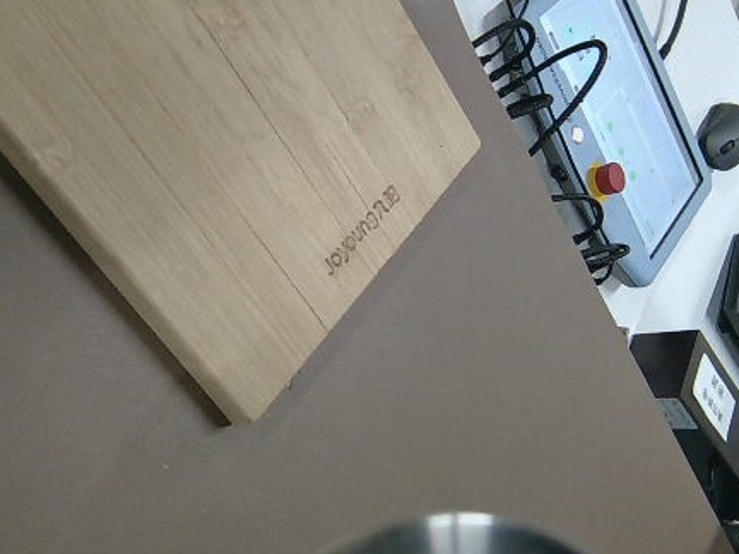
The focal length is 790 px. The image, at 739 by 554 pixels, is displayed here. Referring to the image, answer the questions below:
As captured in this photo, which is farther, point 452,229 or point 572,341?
point 572,341

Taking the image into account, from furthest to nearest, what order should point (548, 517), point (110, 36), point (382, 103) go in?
point (548, 517) → point (382, 103) → point (110, 36)

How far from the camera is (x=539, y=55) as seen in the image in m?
0.700

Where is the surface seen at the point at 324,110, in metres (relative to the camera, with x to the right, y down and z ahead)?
(-0.023, -0.085, 0.408)

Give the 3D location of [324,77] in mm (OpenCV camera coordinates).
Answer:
(-23, -102, 410)

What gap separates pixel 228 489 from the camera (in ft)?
1.178

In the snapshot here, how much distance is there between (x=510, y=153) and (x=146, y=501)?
0.333 metres

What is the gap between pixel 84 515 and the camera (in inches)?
12.31

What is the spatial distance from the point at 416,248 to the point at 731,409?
0.498 metres

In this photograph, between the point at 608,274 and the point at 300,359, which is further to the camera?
the point at 608,274

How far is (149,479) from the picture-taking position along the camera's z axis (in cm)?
33.4

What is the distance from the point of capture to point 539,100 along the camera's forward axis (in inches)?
24.46

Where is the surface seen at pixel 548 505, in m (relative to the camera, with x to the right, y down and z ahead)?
(0.118, 0.151, 0.520)

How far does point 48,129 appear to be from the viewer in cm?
30.8

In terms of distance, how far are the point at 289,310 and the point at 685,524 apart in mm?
433

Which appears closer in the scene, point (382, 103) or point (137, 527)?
point (137, 527)

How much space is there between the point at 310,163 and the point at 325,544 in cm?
19.2

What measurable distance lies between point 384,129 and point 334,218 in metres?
0.066

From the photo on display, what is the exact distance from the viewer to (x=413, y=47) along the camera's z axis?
0.460m

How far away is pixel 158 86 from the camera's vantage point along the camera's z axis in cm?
34.4

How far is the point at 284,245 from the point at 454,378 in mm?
152

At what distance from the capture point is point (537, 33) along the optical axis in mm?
716

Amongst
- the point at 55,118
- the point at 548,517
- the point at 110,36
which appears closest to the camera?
the point at 55,118
